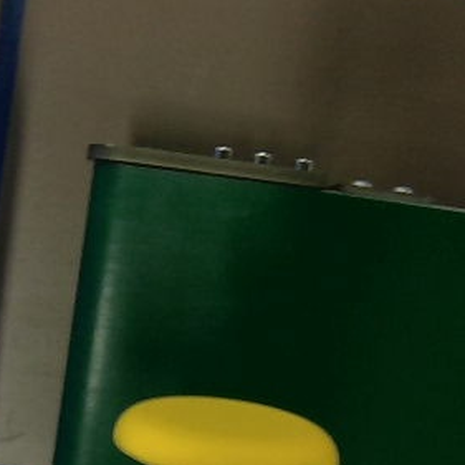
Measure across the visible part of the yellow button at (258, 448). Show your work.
Physical size ~ 4.1 cm
Opposite edges: (115, 427), (337, 460)
Apparent size = sqrt((337 - 115)**2 + (460 - 427)**2) = 224 px
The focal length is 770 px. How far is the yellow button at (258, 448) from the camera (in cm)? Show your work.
Distance from the camera = focal length * physical size / apparent size = 770 * 4.1 / 224 = 14.1 cm
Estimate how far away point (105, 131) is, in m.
0.320
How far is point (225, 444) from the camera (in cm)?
13.3
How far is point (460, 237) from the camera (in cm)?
25.6
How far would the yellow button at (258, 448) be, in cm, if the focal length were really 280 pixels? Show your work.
Distance from the camera = focal length * physical size / apparent size = 280 * 4.1 / 224 = 5.1 cm
